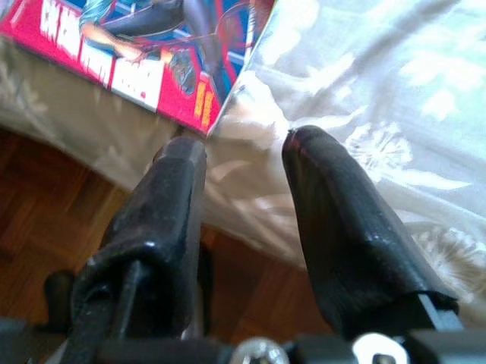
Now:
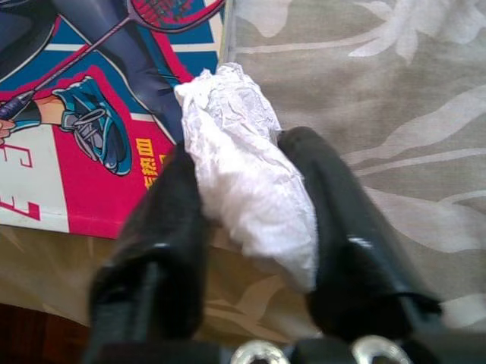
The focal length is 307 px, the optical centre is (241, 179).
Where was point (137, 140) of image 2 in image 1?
[199, 83]
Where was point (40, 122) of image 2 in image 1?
[159, 59]
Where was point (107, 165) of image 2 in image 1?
[182, 88]
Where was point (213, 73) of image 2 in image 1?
[242, 68]
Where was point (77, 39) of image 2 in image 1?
[189, 32]
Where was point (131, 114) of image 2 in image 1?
[201, 72]
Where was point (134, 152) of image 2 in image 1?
[196, 87]
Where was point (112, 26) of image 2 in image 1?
[206, 33]
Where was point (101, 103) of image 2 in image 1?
[189, 62]
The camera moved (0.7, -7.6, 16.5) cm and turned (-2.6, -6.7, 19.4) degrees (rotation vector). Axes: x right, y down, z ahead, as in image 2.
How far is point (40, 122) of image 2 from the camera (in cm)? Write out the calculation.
Match in image 1: (159, 59)
Lens distortion: small
Corrected for the turn = (159, 59) rotated by (2.6, 6.7, -19.4) degrees = (158, 75)
Disparity in x = 158 - 40 = 118 px
Pixels from centre = 158 - 241 = -83 px
Depth = (focal length · move right - pixels from centre · move ahead) / disparity = (307 · 0.7 - (-83) · 16.5) / 118 = (214.9 - (-1369.5)) / 118 = 1584.4 / 118 = 13.4 cm
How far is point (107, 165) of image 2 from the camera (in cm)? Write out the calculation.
Match in image 1: (182, 88)
Lens distortion: small
Corrected for the turn = (182, 88) rotated by (2.6, 6.7, -19.4) degrees = (189, 94)
Disparity in x = 189 - 107 = 82 px
Pixels from centre = 189 - 241 = -52 px
Depth = (focal length · move right - pixels from centre · move ahead) / disparity = (307 · 0.7 - (-52) · 16.5) / 82 = (214.9 - (-858)) / 82 = 1072.9 / 82 = 13.1 cm
